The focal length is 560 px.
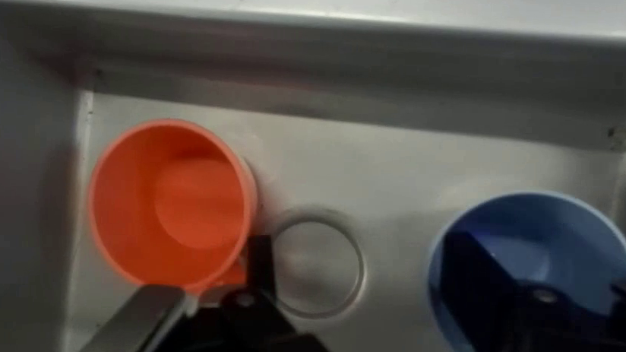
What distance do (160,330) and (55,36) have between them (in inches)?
5.44

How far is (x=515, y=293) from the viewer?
132mm

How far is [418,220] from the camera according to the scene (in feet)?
0.712

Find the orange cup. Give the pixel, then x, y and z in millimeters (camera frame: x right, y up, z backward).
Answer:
[164, 198], at (-61, -9, -226)

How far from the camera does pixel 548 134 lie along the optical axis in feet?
0.681

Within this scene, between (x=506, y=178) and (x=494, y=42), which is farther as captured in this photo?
(x=506, y=178)

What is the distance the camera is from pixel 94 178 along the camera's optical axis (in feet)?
0.626

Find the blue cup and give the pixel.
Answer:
[576,234]

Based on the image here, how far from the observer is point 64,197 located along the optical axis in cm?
23.0

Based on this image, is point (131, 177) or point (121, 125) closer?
point (131, 177)

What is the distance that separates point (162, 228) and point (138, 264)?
29mm

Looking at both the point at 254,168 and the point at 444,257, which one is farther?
the point at 254,168

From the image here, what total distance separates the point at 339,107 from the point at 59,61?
0.365 ft

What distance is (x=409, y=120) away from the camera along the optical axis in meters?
0.216

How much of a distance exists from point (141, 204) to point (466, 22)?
0.138 metres

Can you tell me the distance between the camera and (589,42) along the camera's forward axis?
0.141 meters

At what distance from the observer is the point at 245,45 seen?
180 millimetres

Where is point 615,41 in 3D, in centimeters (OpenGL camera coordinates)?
(7.1, 3.2, -14.0)

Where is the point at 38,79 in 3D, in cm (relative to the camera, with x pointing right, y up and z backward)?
(-10.5, 3.7, -20.7)
